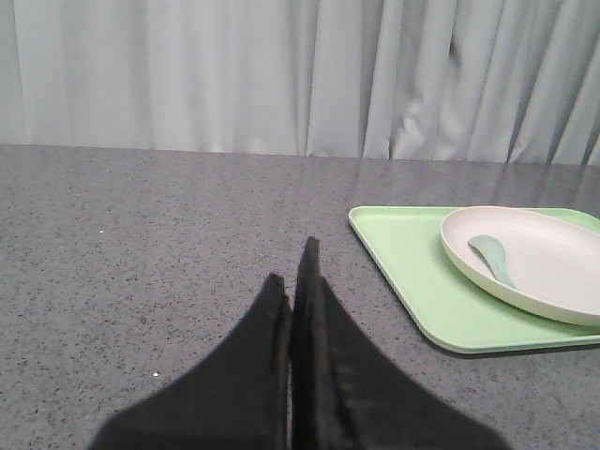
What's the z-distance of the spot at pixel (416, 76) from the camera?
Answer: 830mm
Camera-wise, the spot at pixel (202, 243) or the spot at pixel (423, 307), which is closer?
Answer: The spot at pixel (423, 307)
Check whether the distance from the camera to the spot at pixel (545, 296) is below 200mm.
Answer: No
